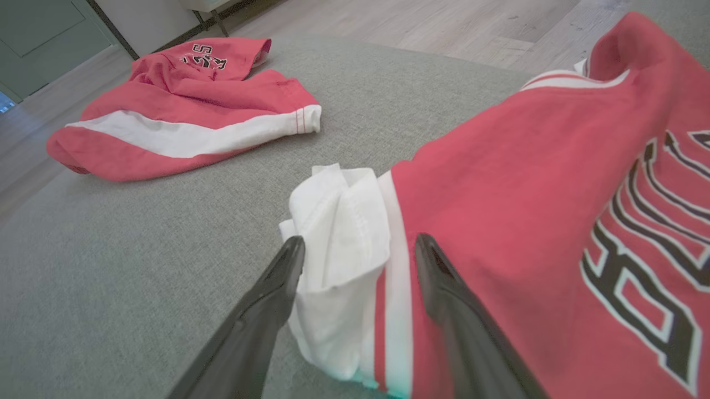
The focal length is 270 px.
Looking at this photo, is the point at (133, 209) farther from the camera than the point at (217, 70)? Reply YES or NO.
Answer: NO.
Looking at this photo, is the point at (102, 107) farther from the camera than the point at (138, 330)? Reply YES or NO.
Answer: YES.
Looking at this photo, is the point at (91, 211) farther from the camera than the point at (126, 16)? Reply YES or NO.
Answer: NO.
